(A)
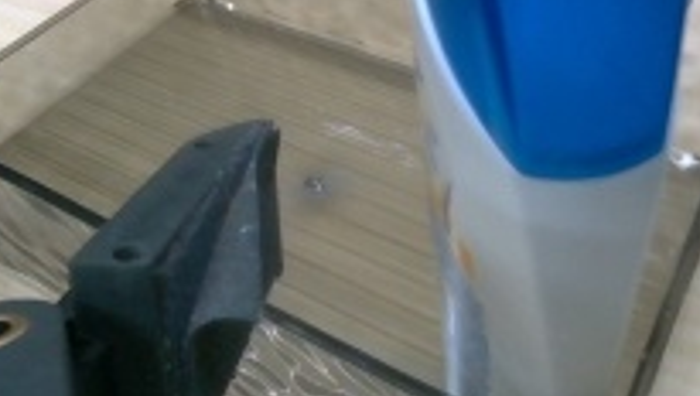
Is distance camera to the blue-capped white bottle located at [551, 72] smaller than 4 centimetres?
nope

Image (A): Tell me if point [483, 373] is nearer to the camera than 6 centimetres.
nope

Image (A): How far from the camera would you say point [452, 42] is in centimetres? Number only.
9.0

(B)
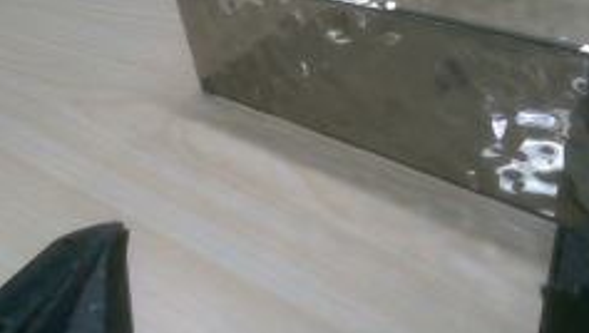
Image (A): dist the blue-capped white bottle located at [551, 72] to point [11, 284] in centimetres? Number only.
23.4

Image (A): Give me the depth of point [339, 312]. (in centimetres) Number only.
24.1

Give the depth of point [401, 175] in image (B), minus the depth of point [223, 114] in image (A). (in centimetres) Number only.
-4.9

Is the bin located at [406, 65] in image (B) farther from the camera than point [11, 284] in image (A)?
nope

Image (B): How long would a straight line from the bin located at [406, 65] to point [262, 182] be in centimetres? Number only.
8.9

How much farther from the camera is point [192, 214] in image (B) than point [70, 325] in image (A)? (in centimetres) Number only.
18.1

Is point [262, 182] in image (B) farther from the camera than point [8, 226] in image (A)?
yep

